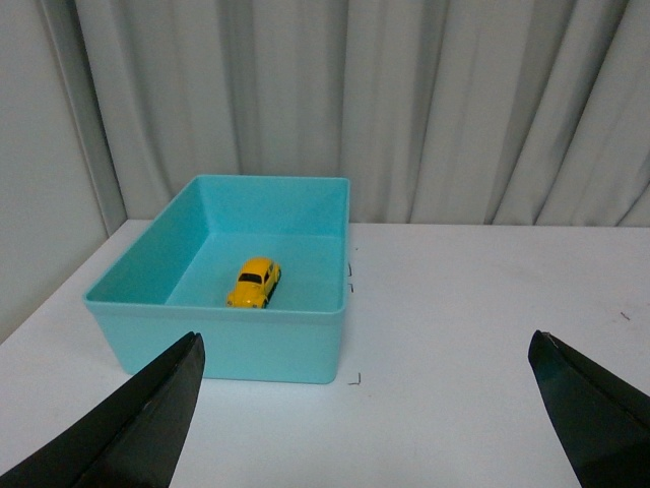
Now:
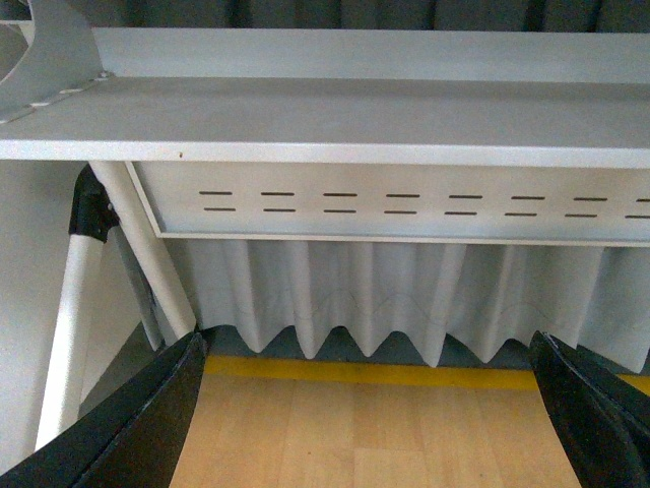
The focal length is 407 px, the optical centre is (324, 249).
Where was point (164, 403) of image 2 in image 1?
on the gripper
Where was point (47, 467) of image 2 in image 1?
on the gripper
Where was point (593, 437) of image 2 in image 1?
on the gripper
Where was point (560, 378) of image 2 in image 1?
on the gripper
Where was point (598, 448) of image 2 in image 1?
on the gripper
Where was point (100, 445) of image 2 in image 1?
on the gripper
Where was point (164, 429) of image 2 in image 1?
on the gripper
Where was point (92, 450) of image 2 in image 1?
on the gripper
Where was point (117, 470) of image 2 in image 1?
on the gripper
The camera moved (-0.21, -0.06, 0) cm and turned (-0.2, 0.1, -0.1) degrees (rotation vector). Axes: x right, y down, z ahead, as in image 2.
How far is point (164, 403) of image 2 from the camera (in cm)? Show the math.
In image 1: it moves with the camera, so can't triangulate
Depth ≈ 7.9 cm
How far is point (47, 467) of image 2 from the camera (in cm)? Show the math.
In image 1: it moves with the camera, so can't triangulate
Depth ≈ 6.0 cm
